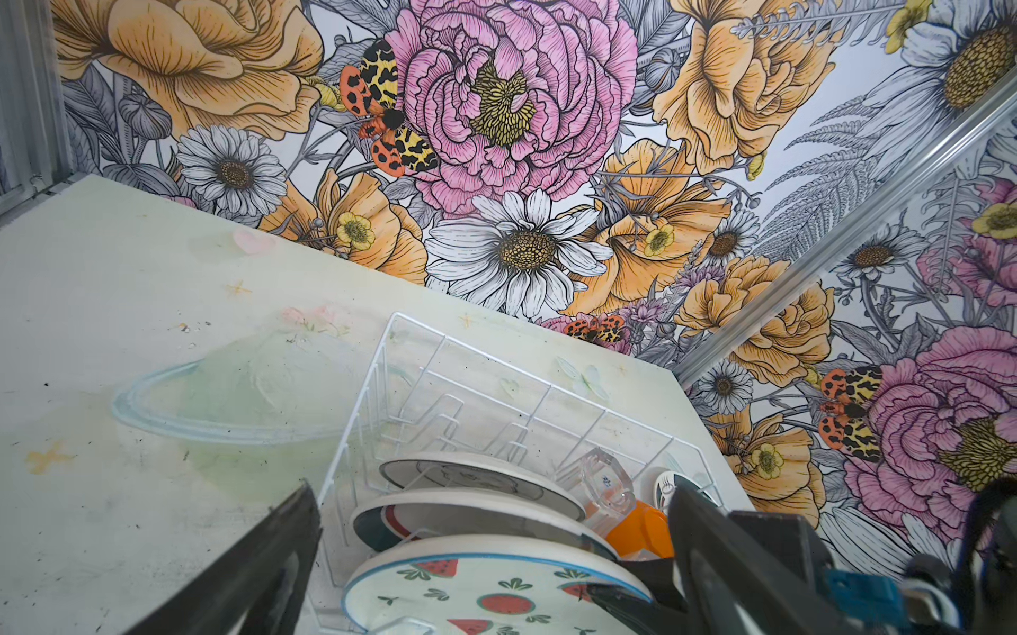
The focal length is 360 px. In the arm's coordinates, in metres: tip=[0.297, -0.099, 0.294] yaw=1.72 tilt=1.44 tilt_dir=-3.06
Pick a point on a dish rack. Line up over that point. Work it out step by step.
Dish rack: pixel (443, 398)
Going straight down, the gripper lands: below the picture
Offset right in the picture ≈ 0.075 m
Offset up in the picture ≈ 0.282 m
Picture right, in the arm's axes = (cos(yaw), sin(yaw)) = (cos(1.72), sin(1.72)) = (-0.149, 0.989)
Picture up, in the arm's axes = (-sin(yaw), cos(yaw)) = (-0.989, -0.149)
Move = offset right · picture right + offset up · picture up = 0.075 · (-0.149, 0.989) + 0.282 · (-0.989, -0.149) = (-0.290, 0.032) m
Target = tip + move = (0.297, -0.099) + (-0.290, 0.032) = (0.007, -0.067) m
Distance to move = √((-0.290)² + 0.032²) = 0.292 m
Already lined up (within 0.02 m)? 0.292 ≥ 0.02, so no
